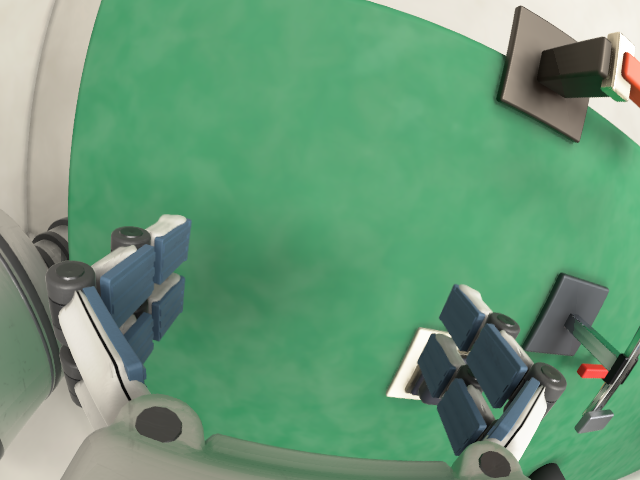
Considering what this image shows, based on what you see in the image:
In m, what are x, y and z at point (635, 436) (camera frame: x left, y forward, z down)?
(-0.885, 0.498, 0.551)

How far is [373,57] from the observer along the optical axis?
253 mm

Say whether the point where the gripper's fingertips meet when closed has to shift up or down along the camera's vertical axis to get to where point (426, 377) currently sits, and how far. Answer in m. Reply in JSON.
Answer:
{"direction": "down", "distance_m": 0.039}

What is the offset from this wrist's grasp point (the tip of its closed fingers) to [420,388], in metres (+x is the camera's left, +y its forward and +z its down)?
(-0.115, 0.187, 0.140)

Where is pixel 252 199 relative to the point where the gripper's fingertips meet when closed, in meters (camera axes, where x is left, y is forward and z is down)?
(0.059, 0.148, -0.064)

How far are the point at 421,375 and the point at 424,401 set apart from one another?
3.0 centimetres

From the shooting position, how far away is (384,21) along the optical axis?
0.24 m

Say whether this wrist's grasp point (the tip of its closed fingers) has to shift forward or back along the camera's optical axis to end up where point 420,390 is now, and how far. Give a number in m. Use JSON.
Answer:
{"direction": "forward", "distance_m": 0.186}

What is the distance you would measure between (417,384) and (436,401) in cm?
3.1

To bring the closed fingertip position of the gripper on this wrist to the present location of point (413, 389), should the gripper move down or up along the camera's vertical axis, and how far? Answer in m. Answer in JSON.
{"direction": "down", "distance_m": 0.145}

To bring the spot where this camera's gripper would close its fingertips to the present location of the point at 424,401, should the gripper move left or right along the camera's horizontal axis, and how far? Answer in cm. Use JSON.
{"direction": "right", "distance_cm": 11.8}

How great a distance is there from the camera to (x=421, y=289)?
0.33 meters

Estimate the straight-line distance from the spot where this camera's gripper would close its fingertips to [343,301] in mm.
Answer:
187

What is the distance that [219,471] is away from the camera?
0.04m

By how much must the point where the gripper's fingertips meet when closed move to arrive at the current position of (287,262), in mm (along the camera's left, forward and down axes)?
(29, 168, -6)

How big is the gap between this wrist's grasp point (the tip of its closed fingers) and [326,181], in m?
0.16

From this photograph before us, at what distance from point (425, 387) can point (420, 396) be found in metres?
0.01

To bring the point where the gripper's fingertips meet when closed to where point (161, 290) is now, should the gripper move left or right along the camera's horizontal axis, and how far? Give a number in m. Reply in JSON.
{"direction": "left", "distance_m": 0.063}

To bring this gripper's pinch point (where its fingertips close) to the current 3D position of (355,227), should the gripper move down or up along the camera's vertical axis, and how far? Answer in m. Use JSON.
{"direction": "up", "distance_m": 0.039}

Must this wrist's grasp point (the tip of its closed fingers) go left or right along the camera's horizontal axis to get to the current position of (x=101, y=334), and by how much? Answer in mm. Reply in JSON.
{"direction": "left", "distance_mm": 44}
